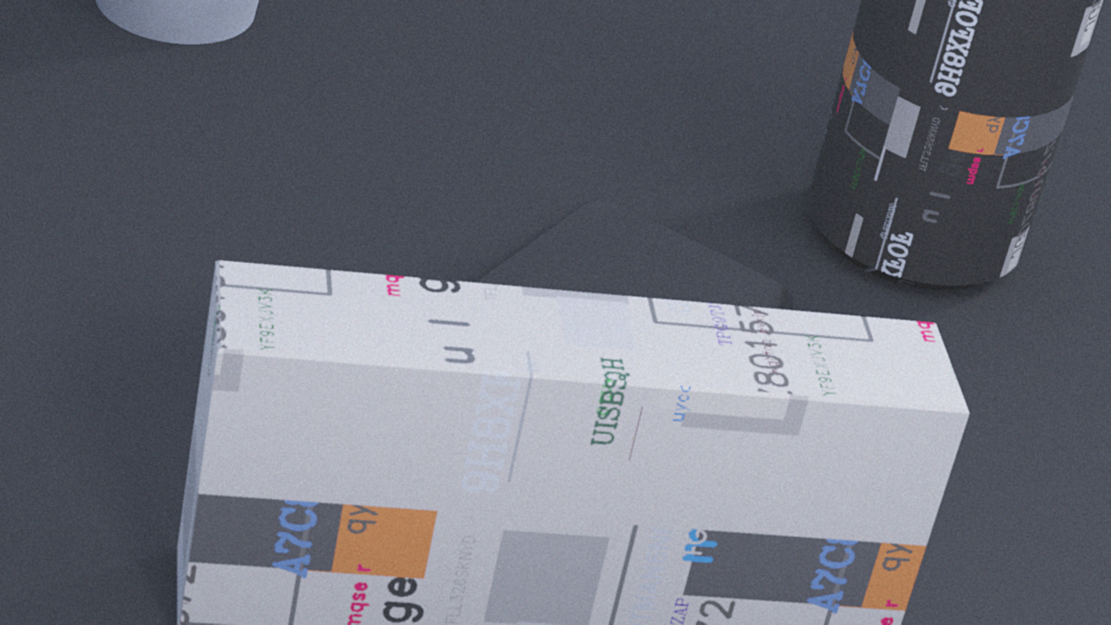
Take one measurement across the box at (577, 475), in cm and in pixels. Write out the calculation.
Actual size ≈ 18.4 cm
Edges: (191, 442), (938, 507)
Apparent size = √((938 − 191)² + (507 − 442)²) = 750 px
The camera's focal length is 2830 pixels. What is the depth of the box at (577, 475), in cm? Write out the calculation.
Depth = focal length × actual size / apparent size = 2830 × 18.4 / 750 = 69.4 cm
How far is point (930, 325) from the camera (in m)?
0.711
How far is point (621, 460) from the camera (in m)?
0.679
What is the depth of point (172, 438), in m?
0.766
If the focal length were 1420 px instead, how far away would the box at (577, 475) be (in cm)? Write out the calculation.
Depth = focal length × actual size / apparent size = 1420 × 18.4 / 750 = 34.8 cm
